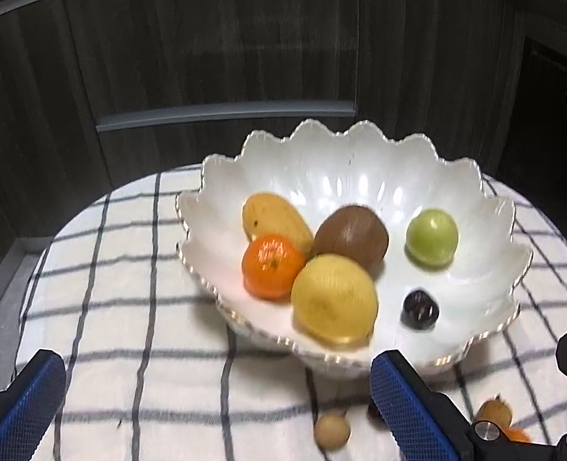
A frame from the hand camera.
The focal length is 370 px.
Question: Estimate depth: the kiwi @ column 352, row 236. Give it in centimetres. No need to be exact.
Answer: 28 cm

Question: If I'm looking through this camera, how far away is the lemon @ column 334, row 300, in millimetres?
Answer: 229 mm

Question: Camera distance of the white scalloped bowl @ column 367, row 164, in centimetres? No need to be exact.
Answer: 40 cm

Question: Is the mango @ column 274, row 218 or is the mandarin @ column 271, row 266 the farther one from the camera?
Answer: the mango

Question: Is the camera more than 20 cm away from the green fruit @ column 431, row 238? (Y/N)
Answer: Y

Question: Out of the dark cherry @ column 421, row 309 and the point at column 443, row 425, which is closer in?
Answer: the point at column 443, row 425

